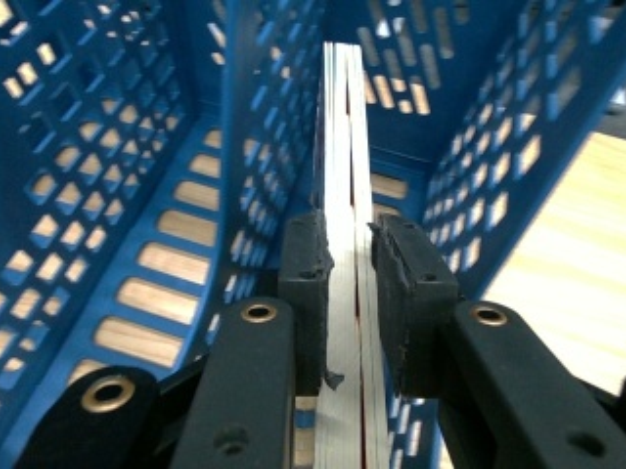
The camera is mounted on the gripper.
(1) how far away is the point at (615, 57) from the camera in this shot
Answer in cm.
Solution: approx. 8.7 centimeters
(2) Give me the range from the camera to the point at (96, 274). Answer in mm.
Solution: approx. 226 millimeters
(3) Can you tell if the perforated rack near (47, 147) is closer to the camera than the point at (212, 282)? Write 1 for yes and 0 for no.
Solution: 0
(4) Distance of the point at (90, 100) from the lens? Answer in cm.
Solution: approx. 18.1 centimeters
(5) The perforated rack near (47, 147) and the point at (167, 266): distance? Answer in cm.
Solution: approx. 9.5 centimeters
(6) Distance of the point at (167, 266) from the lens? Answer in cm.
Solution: approx. 24.1 centimeters
